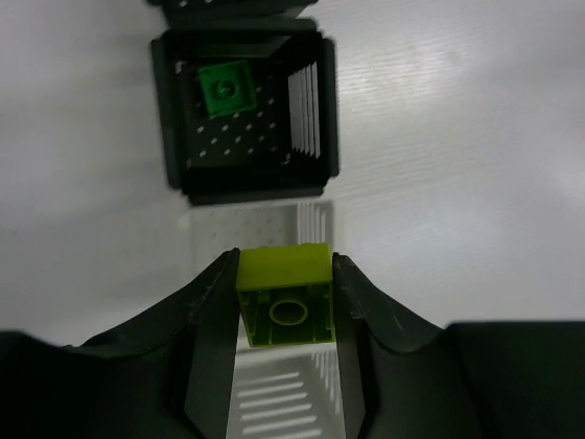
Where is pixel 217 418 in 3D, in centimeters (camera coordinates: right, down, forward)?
(-1.9, 5.1, 10.5)

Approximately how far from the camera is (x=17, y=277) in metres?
0.293

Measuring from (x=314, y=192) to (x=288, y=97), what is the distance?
4.20 inches

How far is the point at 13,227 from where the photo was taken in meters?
0.285

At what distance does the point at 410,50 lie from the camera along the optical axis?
30.9cm

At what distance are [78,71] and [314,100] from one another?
0.541ft

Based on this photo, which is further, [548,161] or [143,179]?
[548,161]

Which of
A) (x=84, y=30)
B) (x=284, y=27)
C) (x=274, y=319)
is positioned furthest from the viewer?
(x=84, y=30)

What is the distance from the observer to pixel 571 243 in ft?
1.263

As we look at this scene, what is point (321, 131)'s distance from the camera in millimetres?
211

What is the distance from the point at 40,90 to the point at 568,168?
430mm

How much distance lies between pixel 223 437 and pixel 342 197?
9.32 inches

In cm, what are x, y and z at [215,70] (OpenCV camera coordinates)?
(-5.0, -9.8, 26.9)

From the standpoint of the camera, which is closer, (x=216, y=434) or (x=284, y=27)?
(x=216, y=434)

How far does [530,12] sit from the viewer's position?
320 mm

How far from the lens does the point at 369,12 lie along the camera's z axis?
296 millimetres

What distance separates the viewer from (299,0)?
0.186 metres

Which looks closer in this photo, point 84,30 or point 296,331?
point 296,331

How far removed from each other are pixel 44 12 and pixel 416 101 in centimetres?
26.4

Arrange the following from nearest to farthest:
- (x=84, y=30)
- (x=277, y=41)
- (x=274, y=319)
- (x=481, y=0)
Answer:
1. (x=274, y=319)
2. (x=277, y=41)
3. (x=84, y=30)
4. (x=481, y=0)

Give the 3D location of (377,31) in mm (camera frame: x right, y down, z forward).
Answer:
(64, -141, 301)

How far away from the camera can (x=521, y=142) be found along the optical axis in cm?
34.8

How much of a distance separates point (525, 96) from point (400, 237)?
16.1 centimetres
